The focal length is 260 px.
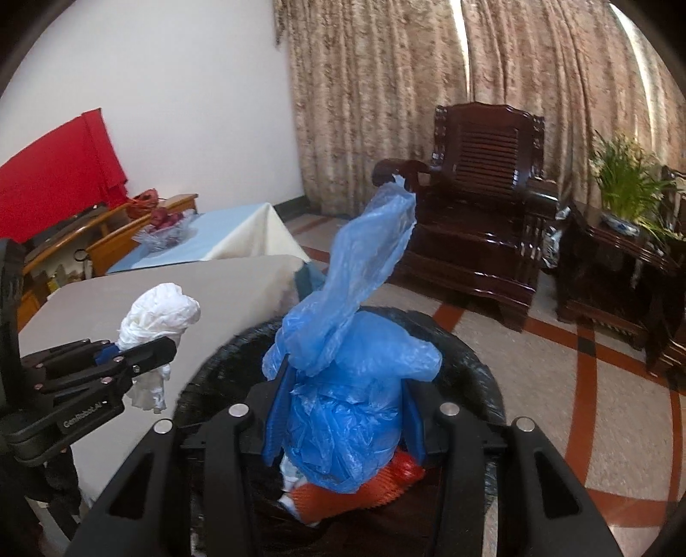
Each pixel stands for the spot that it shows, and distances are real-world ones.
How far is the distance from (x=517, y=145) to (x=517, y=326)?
1.015m

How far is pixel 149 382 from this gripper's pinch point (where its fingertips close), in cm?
13.1

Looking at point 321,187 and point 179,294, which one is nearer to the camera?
point 179,294

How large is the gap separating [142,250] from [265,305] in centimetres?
79.3

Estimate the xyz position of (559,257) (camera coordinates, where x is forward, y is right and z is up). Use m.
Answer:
(1.201, 1.320, 0.213)

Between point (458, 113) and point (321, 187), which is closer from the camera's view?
point (458, 113)

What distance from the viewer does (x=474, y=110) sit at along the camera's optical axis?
1.152 m

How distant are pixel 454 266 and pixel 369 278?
1.059 m

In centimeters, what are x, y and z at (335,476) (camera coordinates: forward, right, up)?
(8.8, -0.4, -7.5)

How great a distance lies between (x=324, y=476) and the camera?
0.089 meters

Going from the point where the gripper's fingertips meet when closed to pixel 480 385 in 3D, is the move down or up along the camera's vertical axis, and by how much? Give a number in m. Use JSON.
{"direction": "down", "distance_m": 0.057}

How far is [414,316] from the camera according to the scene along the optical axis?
31.6 centimetres

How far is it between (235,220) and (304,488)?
891 mm

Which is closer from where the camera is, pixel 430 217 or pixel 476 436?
pixel 476 436

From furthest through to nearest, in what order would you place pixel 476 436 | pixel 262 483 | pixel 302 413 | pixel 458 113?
1. pixel 458 113
2. pixel 262 483
3. pixel 302 413
4. pixel 476 436

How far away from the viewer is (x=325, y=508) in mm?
279

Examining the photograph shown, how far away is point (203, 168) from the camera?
1.726 m

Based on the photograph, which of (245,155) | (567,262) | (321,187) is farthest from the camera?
(321,187)

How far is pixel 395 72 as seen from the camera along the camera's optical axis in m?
1.385

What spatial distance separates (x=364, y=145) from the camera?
189.6cm

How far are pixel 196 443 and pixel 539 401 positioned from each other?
38.56 inches

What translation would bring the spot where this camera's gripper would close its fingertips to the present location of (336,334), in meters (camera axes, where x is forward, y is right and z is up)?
(-0.031, -0.004, 0.021)

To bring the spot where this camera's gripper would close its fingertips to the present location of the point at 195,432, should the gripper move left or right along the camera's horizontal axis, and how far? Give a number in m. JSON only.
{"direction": "left", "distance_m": 0.051}

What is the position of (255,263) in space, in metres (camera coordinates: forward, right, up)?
(0.576, -0.202, 0.067)

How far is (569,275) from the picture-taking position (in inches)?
37.40

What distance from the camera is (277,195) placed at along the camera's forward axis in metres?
2.427

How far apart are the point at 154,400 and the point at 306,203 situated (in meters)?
2.740
